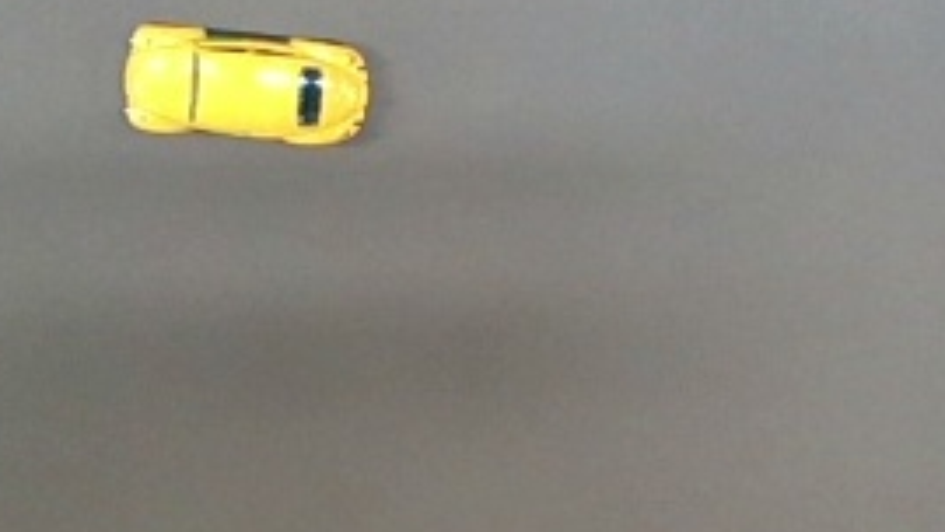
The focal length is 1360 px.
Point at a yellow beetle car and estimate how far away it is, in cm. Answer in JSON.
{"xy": [211, 82], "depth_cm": 57.2}
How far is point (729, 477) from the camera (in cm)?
62.2
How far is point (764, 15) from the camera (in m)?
0.606
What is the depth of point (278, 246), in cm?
61.5
